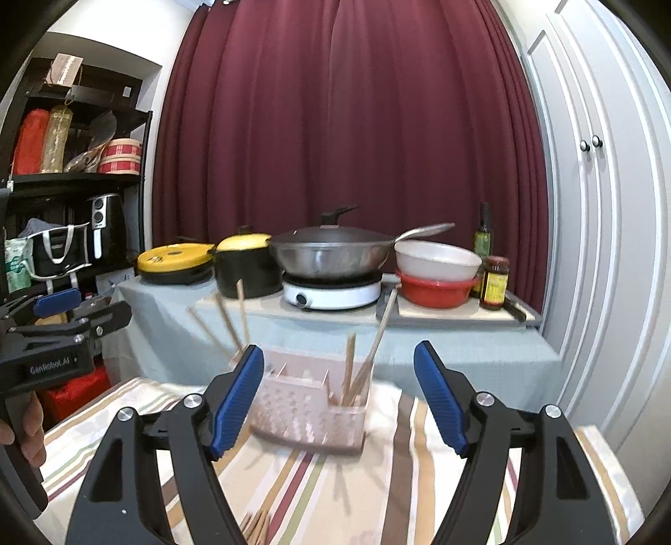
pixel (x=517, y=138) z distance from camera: 60.4 cm
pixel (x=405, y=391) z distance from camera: 47.7 cm
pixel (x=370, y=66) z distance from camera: 75.0 cm
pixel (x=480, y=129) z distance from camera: 75.3 cm
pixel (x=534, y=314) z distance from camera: 50.8 cm
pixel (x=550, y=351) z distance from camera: 41.2 cm
